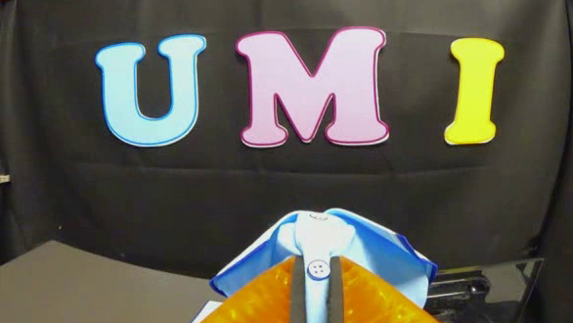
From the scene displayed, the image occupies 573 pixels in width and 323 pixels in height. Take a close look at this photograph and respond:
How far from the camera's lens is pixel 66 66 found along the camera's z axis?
759 mm

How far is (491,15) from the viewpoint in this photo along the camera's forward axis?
648 mm

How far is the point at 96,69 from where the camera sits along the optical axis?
0.758 meters

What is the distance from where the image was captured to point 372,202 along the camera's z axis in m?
0.779

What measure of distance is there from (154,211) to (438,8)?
39.23 inches

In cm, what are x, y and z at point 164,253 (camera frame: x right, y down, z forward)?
(-37.1, 32.7, 89.0)

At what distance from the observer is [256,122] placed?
76.8 cm

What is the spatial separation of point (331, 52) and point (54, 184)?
1000 mm

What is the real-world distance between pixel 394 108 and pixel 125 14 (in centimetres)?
77.8

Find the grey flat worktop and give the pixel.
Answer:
(79,308)

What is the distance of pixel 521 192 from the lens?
2.363ft

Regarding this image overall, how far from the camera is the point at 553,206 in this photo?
0.722 meters

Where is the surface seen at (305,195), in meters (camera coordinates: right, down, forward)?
(0.046, 0.097, 0.798)

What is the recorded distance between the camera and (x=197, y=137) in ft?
2.597

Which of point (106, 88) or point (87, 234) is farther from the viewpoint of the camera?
point (87, 234)

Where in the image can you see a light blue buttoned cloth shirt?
(324, 240)

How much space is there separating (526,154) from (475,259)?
376mm
